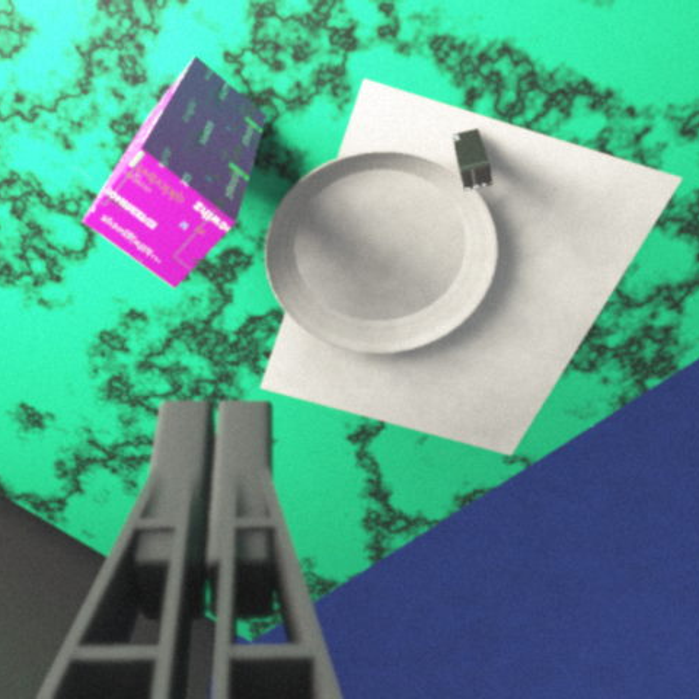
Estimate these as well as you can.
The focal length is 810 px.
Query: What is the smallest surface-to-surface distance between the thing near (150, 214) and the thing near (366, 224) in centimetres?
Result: 4.0
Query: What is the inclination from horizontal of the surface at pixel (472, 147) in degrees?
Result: 90
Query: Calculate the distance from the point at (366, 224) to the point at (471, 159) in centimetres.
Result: 9.8
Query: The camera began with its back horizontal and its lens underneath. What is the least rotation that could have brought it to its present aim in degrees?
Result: 35
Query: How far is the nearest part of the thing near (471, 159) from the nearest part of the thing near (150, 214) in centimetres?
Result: 12.0
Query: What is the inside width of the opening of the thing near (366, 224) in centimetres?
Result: 15.6
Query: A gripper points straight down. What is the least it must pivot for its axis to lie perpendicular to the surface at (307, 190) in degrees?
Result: 38
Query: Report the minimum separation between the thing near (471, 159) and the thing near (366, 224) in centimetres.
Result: 0.4
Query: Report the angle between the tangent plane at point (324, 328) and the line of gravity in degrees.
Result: 49
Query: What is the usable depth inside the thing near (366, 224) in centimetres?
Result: 1.5
